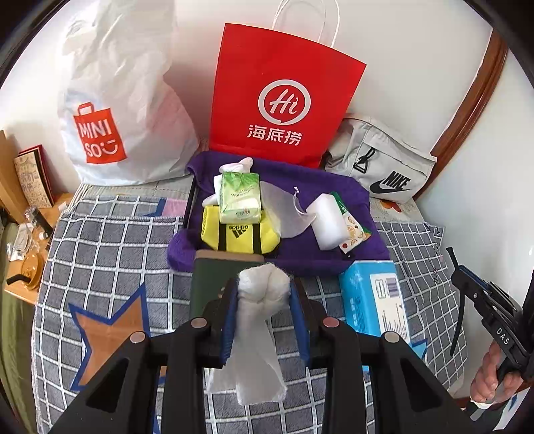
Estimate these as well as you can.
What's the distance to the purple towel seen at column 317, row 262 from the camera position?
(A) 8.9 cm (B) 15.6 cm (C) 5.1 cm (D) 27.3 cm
D
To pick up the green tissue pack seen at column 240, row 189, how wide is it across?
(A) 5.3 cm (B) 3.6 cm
A
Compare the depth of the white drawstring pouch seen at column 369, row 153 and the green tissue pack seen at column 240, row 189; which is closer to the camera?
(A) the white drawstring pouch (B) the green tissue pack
B
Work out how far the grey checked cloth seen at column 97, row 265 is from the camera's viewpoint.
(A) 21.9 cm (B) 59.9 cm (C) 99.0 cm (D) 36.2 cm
A
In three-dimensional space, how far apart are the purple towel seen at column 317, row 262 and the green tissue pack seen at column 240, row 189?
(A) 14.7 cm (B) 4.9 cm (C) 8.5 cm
A
